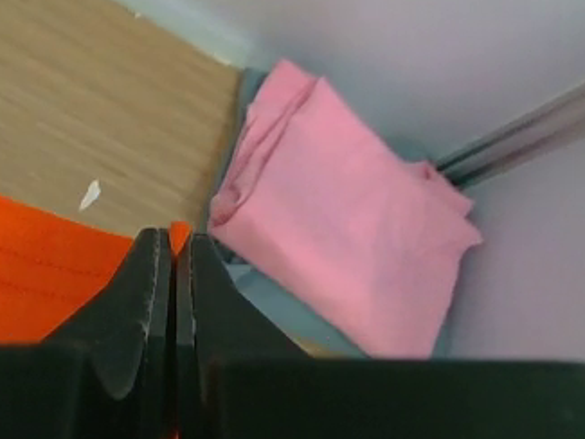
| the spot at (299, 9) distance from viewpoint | 64.2cm |
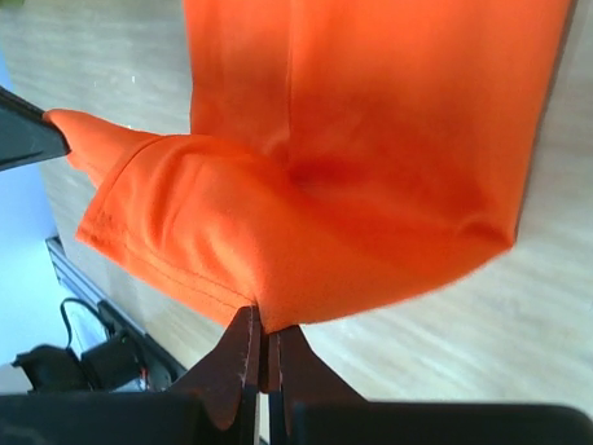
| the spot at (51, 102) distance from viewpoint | 56.7cm |
